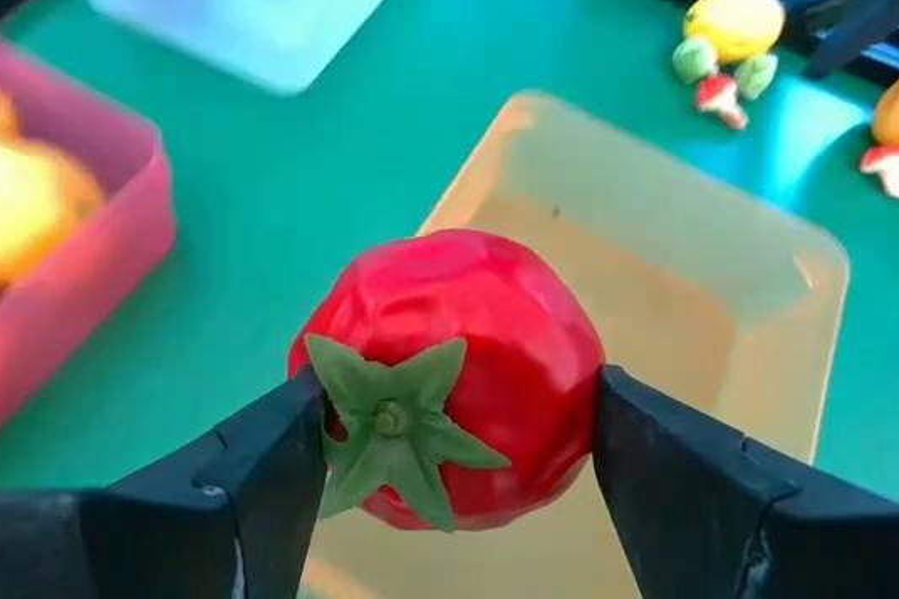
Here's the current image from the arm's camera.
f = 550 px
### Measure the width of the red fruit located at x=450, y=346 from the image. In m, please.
0.053 m

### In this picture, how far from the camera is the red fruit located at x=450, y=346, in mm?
94 mm

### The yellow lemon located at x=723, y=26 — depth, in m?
0.385 m

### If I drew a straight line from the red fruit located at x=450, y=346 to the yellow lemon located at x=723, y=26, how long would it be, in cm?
41.7 cm

